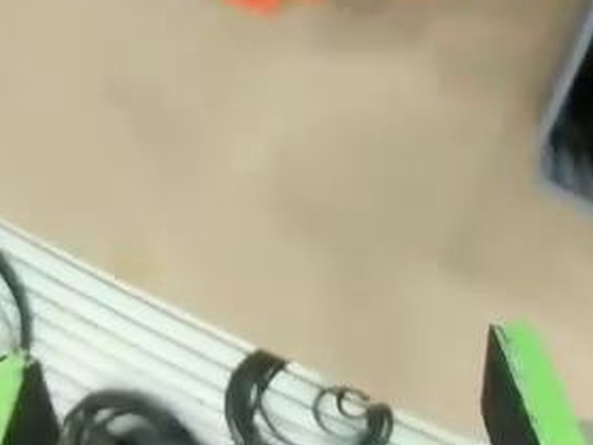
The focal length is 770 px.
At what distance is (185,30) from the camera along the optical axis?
1.916ft

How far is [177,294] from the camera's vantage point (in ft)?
2.166

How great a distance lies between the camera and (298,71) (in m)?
0.575

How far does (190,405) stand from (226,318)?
0.261 m

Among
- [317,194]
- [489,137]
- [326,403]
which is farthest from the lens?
[326,403]

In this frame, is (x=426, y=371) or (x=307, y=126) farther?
(x=426, y=371)

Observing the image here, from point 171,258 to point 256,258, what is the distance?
0.247 feet

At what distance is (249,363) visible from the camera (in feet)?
2.709

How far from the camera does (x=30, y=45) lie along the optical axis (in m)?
0.617

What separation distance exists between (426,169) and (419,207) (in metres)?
0.031

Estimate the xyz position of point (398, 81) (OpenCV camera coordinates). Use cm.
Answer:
(7.5, -10.3, 56.1)

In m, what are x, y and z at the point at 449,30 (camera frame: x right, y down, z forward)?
(0.111, -0.137, 0.540)

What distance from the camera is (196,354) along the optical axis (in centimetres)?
85.0

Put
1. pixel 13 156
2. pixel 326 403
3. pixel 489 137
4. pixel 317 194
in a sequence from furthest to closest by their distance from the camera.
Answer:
pixel 326 403, pixel 13 156, pixel 317 194, pixel 489 137

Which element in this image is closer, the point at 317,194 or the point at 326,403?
the point at 317,194

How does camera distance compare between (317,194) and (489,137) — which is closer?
(489,137)

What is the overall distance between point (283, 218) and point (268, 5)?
0.552 ft

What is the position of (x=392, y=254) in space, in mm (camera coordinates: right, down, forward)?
(75, 26, 606)

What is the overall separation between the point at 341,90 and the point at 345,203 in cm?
8.8

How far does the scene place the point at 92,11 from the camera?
23.45 inches

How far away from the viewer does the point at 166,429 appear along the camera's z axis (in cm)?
86.8

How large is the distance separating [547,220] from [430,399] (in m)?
0.184

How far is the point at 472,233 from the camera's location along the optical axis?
0.586 m
